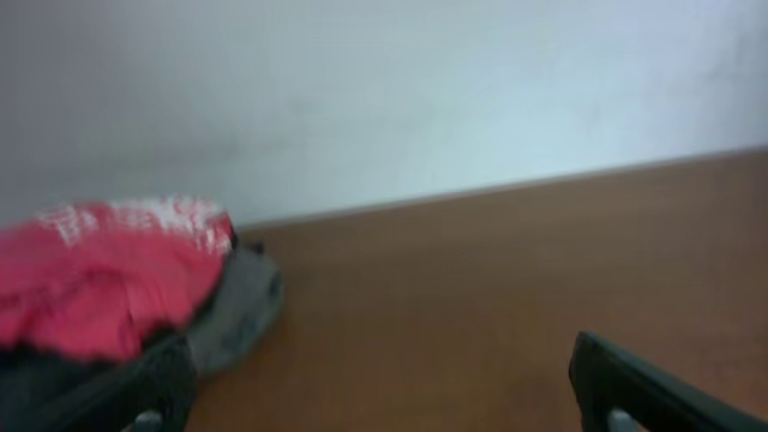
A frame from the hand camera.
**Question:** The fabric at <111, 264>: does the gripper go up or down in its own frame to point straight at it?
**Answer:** down

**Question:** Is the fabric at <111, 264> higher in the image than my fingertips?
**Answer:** yes

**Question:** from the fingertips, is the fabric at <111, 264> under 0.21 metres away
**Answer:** no

